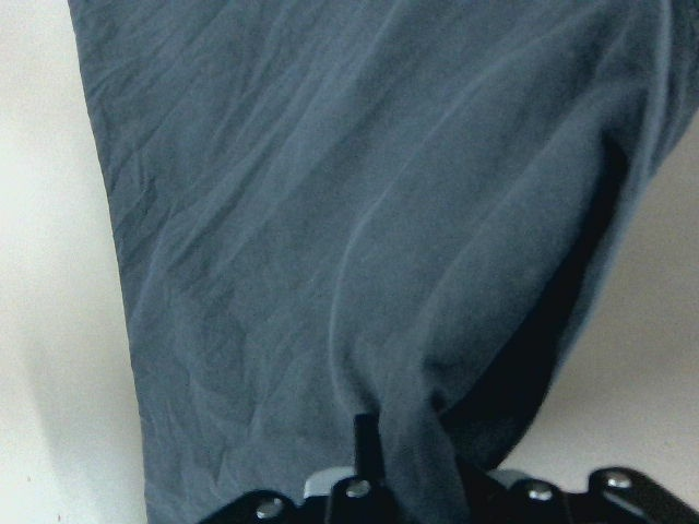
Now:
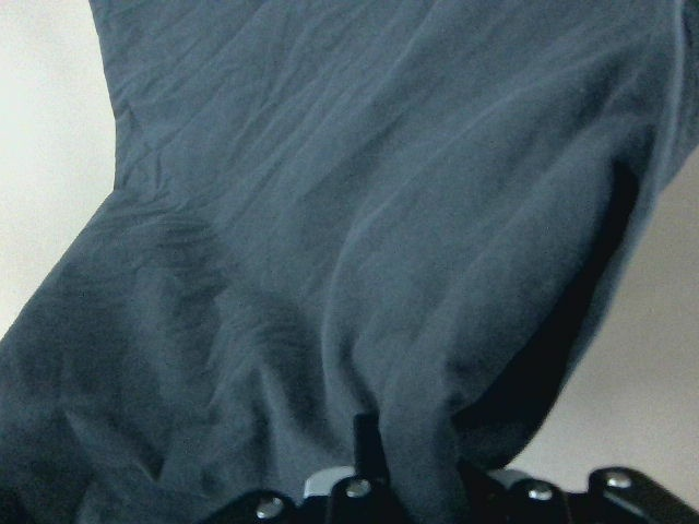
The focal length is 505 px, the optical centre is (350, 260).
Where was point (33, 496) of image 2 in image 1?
out of view
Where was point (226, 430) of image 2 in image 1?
out of view
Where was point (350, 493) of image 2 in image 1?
on the gripper
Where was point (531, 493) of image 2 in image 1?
on the gripper
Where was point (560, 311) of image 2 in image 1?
moved
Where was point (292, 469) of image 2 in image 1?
out of view
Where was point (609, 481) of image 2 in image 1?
on the gripper
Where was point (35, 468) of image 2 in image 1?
out of view
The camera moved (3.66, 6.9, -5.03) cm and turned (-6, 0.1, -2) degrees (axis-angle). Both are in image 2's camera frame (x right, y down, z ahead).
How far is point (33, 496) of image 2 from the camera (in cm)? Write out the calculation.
Same point in image 1: out of view, so can't triangulate
Depth ≈ 22.5 cm
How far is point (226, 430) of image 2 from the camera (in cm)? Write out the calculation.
Same point in image 1: out of view, so can't triangulate
Depth ≈ 24.0 cm
